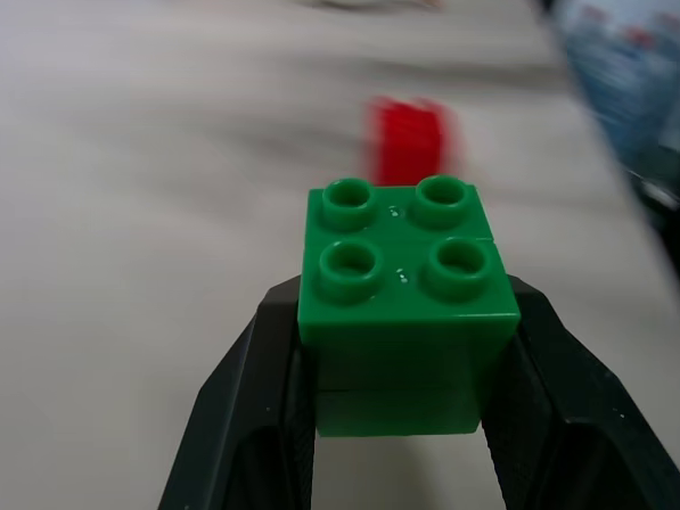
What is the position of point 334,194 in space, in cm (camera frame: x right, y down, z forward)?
(-0.1, -1.1, 8.3)

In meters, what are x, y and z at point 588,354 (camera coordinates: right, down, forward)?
(0.036, 0.014, 0.064)

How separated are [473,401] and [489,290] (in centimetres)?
2.3

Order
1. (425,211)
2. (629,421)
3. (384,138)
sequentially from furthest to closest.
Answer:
1. (384,138)
2. (425,211)
3. (629,421)

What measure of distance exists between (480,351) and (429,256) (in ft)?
0.055

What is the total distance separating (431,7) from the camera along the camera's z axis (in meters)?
0.436

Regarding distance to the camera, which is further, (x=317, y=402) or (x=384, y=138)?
(x=384, y=138)

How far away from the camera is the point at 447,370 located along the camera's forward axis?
0.073m

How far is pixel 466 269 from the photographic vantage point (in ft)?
0.238

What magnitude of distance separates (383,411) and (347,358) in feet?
0.059

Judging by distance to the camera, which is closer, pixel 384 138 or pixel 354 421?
pixel 354 421

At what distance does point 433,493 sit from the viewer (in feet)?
0.284

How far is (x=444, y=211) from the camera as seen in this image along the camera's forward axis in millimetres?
78

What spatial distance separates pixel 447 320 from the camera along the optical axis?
6.6 centimetres

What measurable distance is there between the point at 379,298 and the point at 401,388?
19mm

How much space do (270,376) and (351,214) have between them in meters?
0.031

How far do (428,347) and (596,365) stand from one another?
0.024 metres

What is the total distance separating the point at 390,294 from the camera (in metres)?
0.069

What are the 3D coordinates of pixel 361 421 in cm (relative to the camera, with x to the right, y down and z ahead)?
(0.4, 3.2, 8.5)

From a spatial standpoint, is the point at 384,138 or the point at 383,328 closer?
the point at 383,328

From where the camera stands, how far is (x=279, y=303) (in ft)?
0.254

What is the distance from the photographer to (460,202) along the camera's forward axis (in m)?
0.079

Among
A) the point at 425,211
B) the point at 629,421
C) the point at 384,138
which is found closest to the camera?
the point at 629,421
